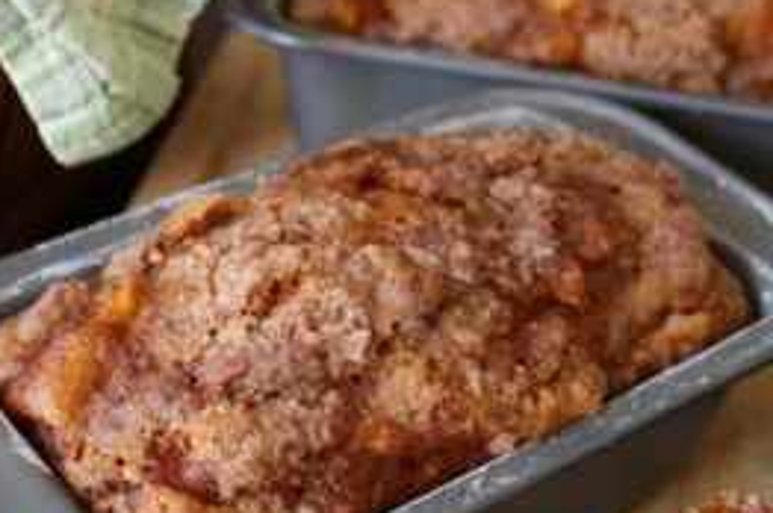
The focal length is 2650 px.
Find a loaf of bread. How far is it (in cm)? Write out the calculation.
Pixel: (355, 340)
Edges: (36, 440), (697, 222)
Apparent span = sqrt((697 - 36)^2 + (440 - 222)^2) = 696 px
True span: about 11.9 cm
Depth = focal length * true span / apparent span = 2650 * 11.9 / 696 = 45.3 cm
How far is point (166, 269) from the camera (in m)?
0.47
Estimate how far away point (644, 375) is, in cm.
46.9
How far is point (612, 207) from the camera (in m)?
0.49
